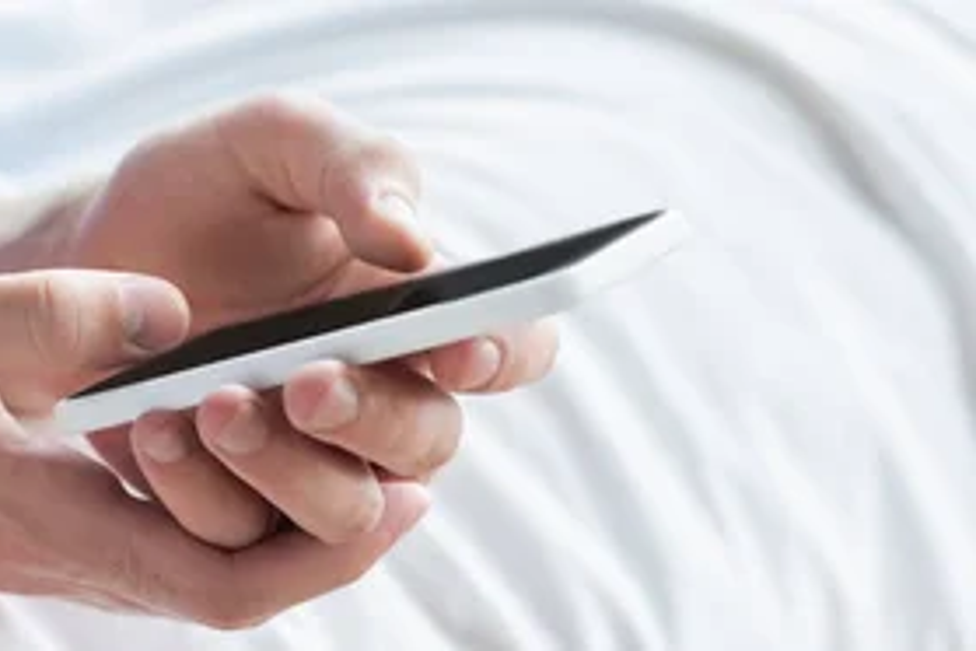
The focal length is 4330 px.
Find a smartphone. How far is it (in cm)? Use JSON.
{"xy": [379, 323], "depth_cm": 88.1}
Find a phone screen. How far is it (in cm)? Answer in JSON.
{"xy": [372, 302], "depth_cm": 91.0}
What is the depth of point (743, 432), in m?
1.100
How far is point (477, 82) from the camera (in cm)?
123.8
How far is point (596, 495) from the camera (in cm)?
108.6
